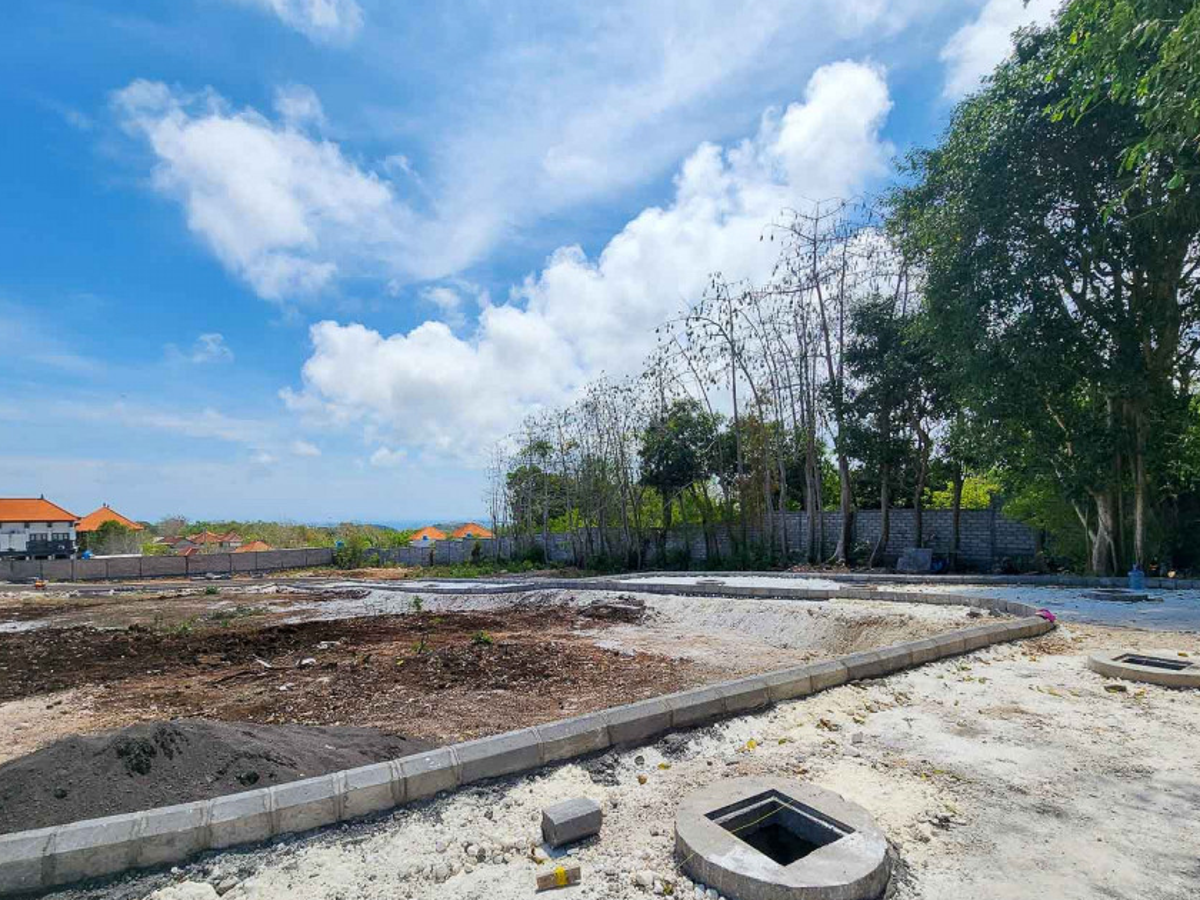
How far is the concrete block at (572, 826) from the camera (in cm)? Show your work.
Opposite edges: (540, 822), (602, 822)
True span ~ 24.9 cm
Apparent span = 602 - 540 = 62 px
Focal length ~ 630 px
Distance = focal length * true span / apparent span = 630 * 24.9 / 62 = 253.0 cm
